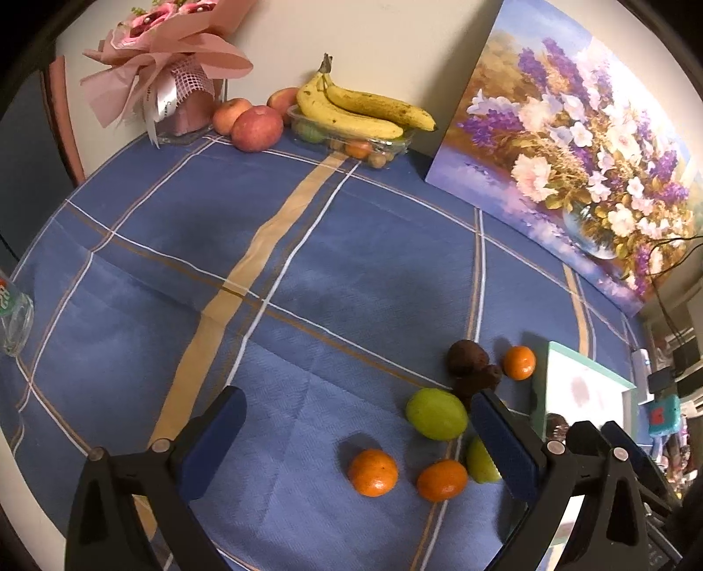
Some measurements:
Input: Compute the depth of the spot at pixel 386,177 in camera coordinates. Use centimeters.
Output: 35 cm from the camera.
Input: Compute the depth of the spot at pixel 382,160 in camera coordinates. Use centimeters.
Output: 35 cm from the camera.
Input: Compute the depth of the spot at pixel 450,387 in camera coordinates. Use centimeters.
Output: 23 cm from the camera.
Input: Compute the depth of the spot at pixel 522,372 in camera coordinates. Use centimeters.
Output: 23 cm from the camera.
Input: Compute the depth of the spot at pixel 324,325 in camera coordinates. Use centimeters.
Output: 23 cm from the camera.
